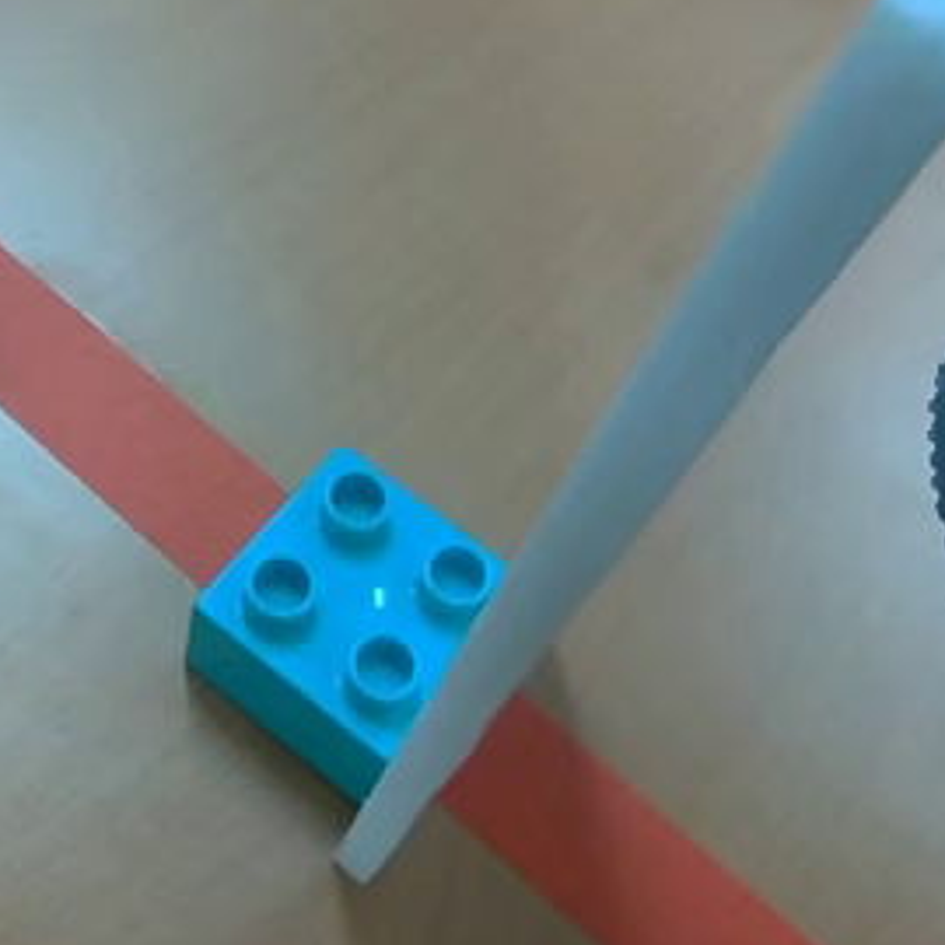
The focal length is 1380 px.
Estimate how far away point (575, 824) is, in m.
0.178
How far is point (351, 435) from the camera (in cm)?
20.4
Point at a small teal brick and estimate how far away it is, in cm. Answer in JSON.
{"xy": [327, 631], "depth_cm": 16.8}
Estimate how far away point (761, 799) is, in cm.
18.4
